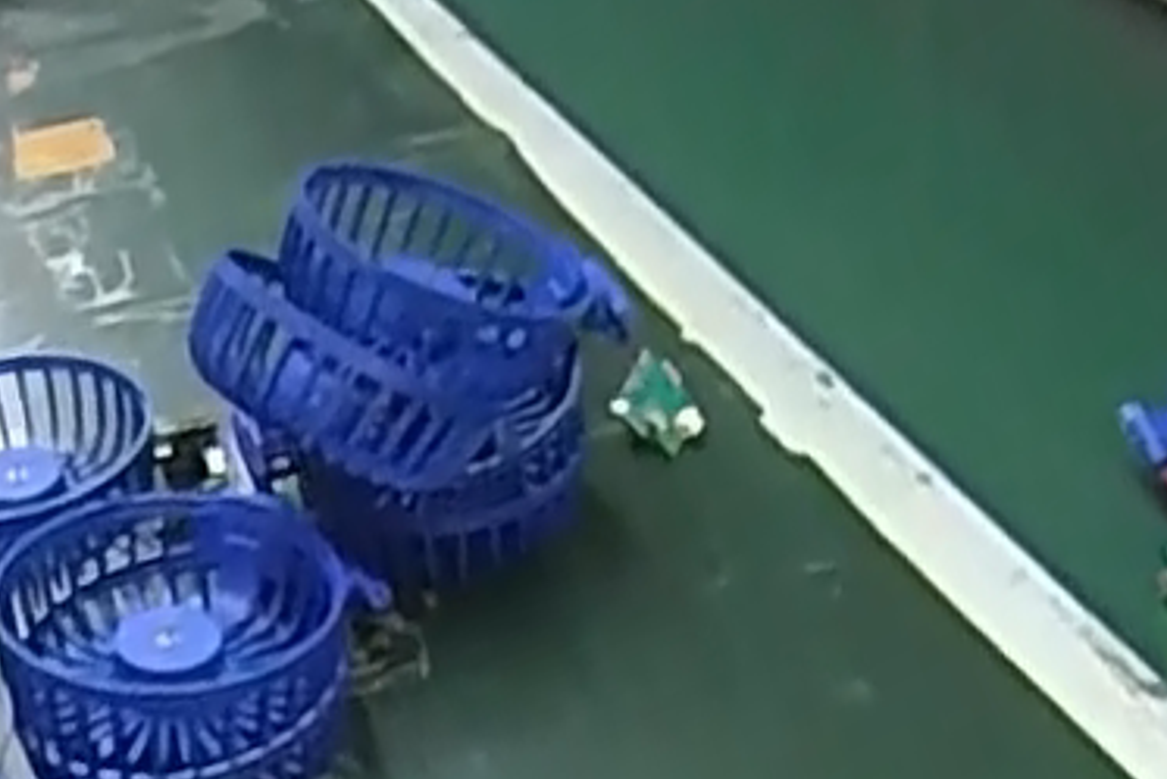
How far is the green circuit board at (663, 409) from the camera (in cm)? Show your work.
Opposite edges: (622, 382), (704, 431)
Physical span ≈ 3.1 cm
Apparent span = √((704 − 622)² + (431 − 382)²) = 96 px
Focal length ≈ 1880 px
Depth = focal length × physical span ÷ apparent span = 1880 × 3.1 ÷ 96 = 60.7 cm
